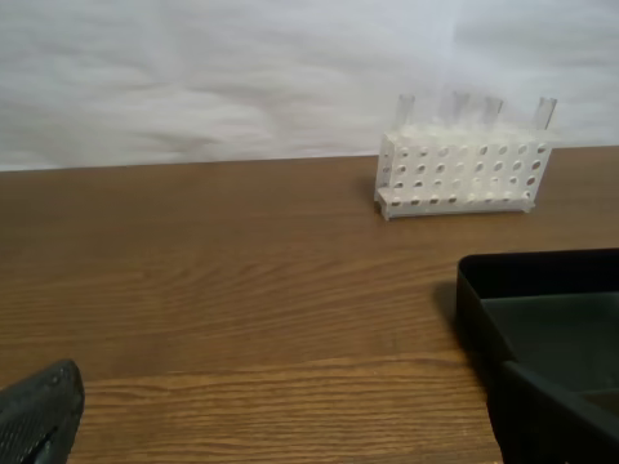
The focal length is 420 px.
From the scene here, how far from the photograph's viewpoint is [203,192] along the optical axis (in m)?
0.528

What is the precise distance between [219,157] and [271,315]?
1.105 feet

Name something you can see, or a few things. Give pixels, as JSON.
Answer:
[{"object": "clear test tubes", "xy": [461, 108]}]

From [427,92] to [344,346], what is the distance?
0.425 m

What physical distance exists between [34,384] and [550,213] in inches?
21.50

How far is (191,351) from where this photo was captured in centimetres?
31.0

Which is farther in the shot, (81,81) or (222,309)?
(81,81)

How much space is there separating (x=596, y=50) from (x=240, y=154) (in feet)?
1.706

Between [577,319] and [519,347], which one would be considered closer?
[519,347]

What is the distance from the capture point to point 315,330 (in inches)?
13.14

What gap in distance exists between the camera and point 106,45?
0.508 metres

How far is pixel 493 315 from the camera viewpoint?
354mm

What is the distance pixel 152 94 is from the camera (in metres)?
0.549

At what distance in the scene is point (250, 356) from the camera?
30.9cm

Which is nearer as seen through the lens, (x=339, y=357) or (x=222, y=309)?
(x=339, y=357)

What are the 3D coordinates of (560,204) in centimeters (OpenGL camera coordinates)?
(30.4, 3.4, -52.6)

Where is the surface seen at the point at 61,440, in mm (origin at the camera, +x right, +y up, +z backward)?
(-54, -46, -87)

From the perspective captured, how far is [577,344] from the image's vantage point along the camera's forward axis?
330 millimetres
